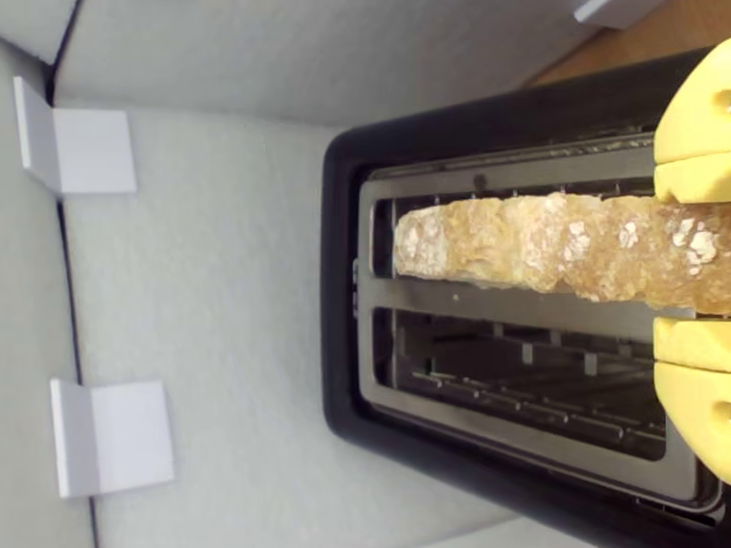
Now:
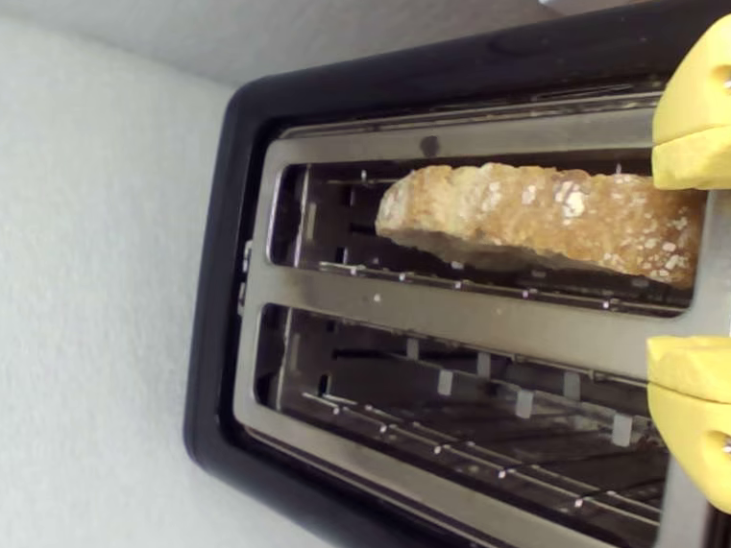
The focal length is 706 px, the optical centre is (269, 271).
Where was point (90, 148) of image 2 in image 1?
[223, 196]
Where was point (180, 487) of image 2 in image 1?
[328, 453]
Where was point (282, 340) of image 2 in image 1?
[391, 333]
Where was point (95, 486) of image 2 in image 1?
[263, 457]
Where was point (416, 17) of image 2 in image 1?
[473, 47]
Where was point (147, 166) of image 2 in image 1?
[267, 202]
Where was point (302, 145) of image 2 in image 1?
[386, 184]
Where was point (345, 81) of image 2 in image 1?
[413, 132]
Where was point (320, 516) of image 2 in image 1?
[438, 463]
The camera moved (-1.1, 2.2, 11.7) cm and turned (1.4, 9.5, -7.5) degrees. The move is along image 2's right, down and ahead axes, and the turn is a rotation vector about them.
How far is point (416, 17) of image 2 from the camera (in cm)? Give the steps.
Match in image 1: (473, 47)
Lens distortion: small
Corrected for the turn = (473, 47) rotated by (-1.4, -9.5, 7.5) degrees = (375, 93)
Parallax in y = 93 - 17 = 76 px
Pixels from centre = 93 - 271 = -178 px
Depth = (focal length * move down - pixels from centre * move ahead) / parallax = (706 * 2.2 - (-178) * 11.7) / 76 = (1553.2 - (-2082.6)) / 76 = 3635.8 / 76 = 47.8 cm
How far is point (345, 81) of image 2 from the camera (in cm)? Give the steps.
Match in image 1: (413, 132)
Lens distortion: small
Corrected for the turn = (413, 132) rotated by (-1.4, -9.5, 7.5) degrees = (309, 164)
Parallax in y = 164 - 81 = 83 px
Pixels from centre = 164 - 271 = -107 px
Depth = (focal length * move down - pixels from centre * move ahead) / parallax = (706 * 2.2 - (-107) * 11.7) / 83 = (1553.2 - (-1251.9)) / 83 = 2805.1 / 83 = 33.8 cm
